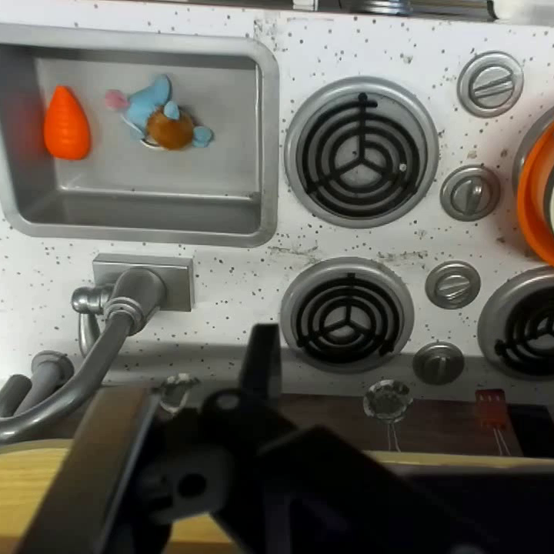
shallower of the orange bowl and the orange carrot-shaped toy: the orange bowl
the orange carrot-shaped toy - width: 0.041 meters
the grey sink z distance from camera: 0.495 meters
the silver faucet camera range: 0.489 meters
